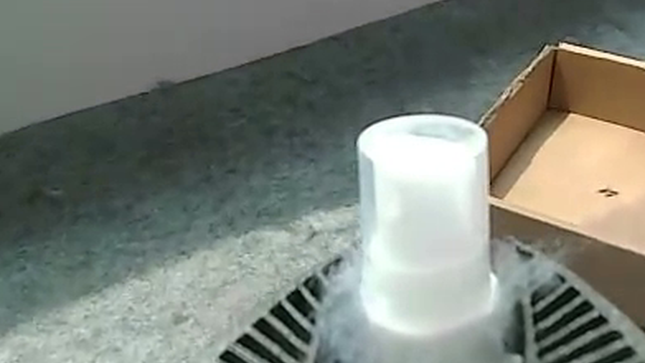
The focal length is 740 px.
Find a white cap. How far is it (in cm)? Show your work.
Location: (421, 162)
Endpoints: (423, 115), (428, 335)
Apparent span = √((428 - 423)² + (335 - 115)²) = 220 px
Actual span ≈ 3.0 cm
Depth = focal length · actual span / apparent span = 740 · 3.0 / 220 = 10.1 cm
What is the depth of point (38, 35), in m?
0.41
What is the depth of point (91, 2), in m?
0.42
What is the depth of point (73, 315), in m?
0.32
